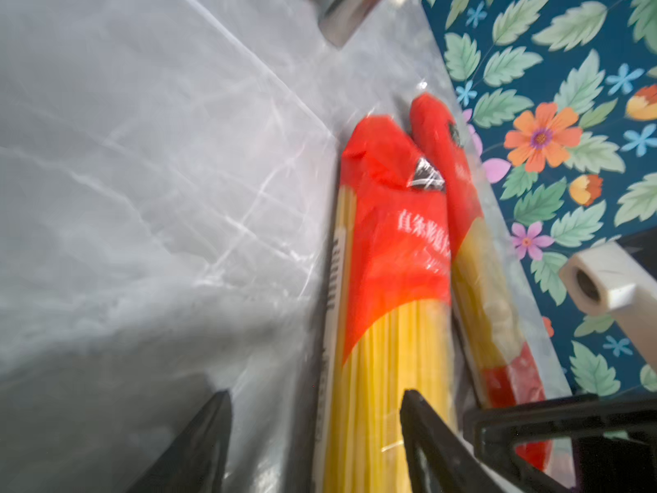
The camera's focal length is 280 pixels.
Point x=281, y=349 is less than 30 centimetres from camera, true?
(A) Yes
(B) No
A
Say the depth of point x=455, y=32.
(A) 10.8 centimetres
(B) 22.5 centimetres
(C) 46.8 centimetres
C
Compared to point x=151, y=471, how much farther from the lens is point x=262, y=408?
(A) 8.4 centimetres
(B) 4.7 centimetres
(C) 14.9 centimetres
B
